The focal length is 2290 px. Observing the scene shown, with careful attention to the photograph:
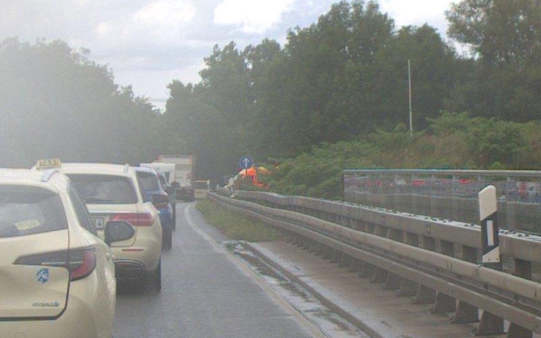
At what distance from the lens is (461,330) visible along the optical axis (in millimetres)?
19101

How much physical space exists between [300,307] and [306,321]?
2.60 metres

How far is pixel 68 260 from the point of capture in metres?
13.1

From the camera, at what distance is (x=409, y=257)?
76.4 feet

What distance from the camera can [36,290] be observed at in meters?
13.0

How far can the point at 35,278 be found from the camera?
13.0 meters

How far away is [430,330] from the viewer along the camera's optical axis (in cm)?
1953

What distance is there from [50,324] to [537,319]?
11.8ft

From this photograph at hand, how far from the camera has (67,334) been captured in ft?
42.6

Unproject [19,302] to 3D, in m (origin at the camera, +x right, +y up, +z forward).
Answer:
(-1.42, -0.75, 12.94)

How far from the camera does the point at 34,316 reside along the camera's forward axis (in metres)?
12.9

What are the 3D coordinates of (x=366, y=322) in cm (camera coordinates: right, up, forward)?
(89, -141, 2138)

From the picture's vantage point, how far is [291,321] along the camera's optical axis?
69.9 feet

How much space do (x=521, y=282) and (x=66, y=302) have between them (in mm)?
3861

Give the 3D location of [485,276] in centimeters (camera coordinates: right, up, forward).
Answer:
(160, -80, 1729)
